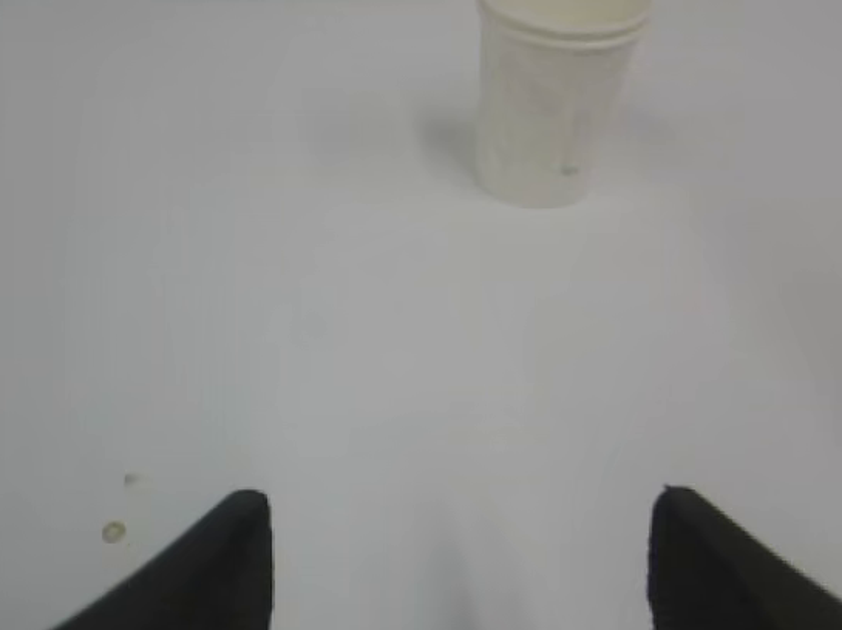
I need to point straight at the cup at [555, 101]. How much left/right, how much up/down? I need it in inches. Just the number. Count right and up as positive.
[2, 2]
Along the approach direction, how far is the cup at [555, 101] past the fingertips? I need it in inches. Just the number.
9
